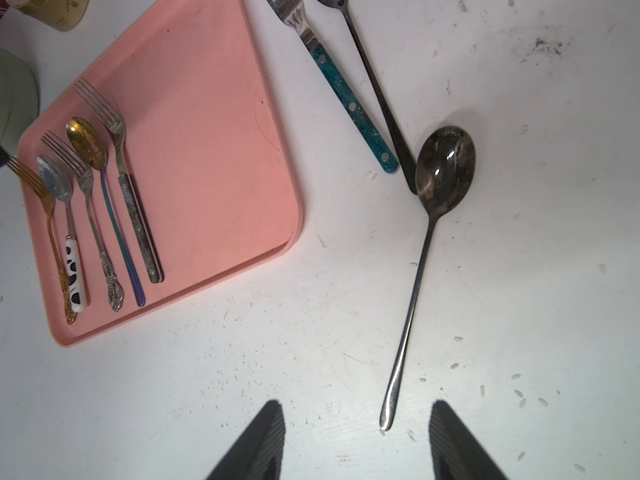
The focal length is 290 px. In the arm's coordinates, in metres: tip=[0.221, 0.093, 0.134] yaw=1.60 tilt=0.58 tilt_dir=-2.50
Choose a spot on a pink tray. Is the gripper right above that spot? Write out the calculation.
Pink tray: at (179, 75)
Going straight down, the gripper lands at: (417, 326)
Offset right in the picture ≈ -0.239 m
Offset up in the picture ≈ 0.217 m
Picture right, in the arm's axes = (cos(yaw), sin(yaw)) = (cos(1.60), sin(1.60)) = (-0.029, 1.000)
Picture up, in the arm's axes = (-sin(yaw), cos(yaw)) = (-1.000, -0.029)
Move = offset right × picture right + offset up × picture up = -0.239 × (-0.029, 1.000) + 0.217 × (-1.000, -0.029) = (-0.210, -0.245) m
New position = tip + move = (0.221, 0.093) + (-0.210, -0.245) = (0.011, -0.152) m
Distance to move = √((-0.210)² + (-0.245)²) = 0.323 m
Lined up (within 0.02 m)? 0.323 ≥ 0.02, so no
